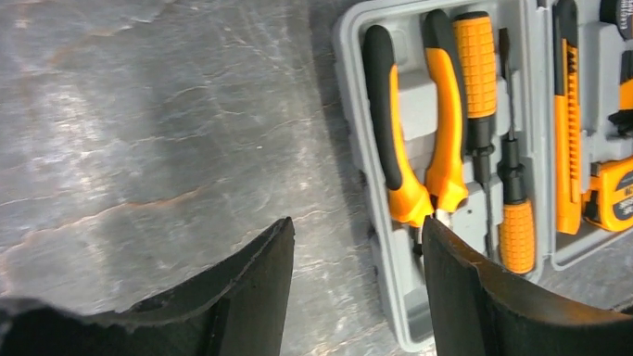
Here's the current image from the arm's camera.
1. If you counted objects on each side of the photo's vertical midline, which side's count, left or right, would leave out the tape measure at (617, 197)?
left
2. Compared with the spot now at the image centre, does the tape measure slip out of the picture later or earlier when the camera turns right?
later
